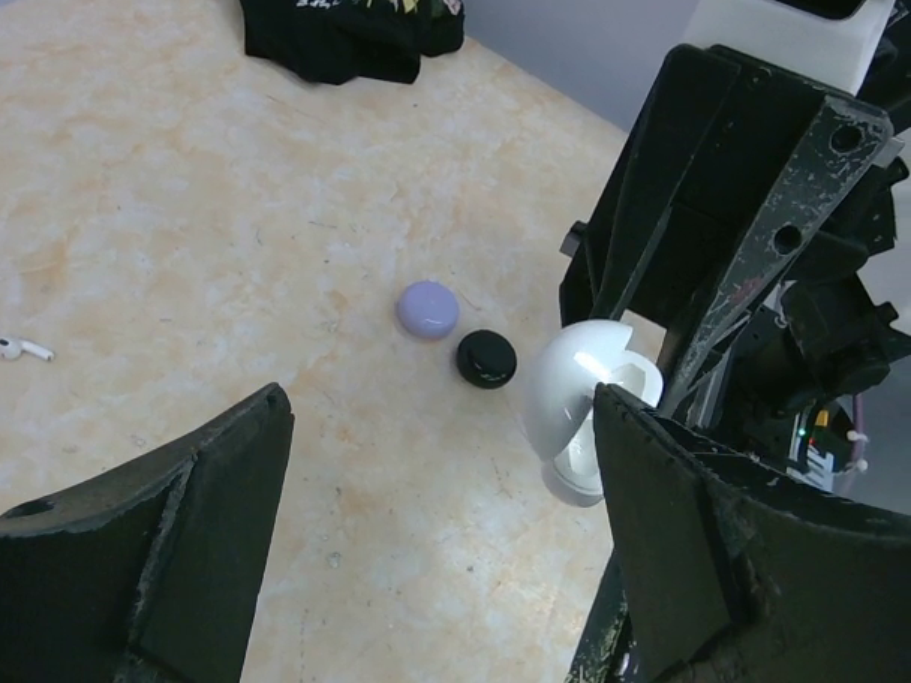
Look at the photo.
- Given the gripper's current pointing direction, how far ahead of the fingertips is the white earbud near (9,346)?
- 14.2 cm
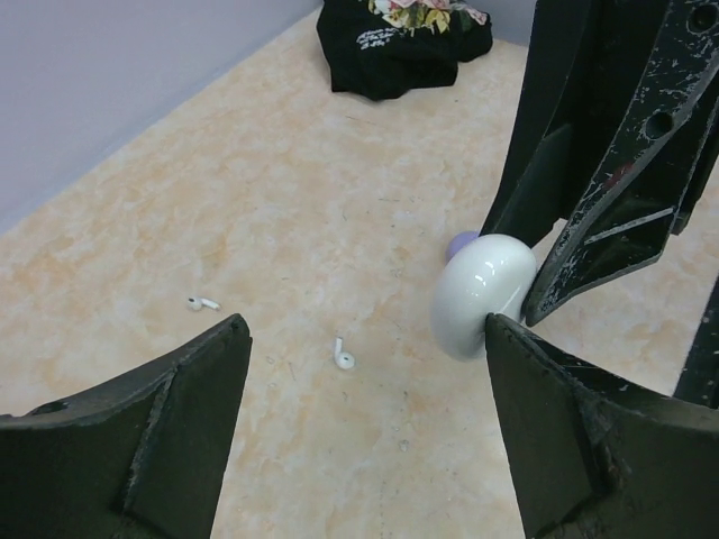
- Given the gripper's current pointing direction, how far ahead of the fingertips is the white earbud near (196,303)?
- 17.6 cm
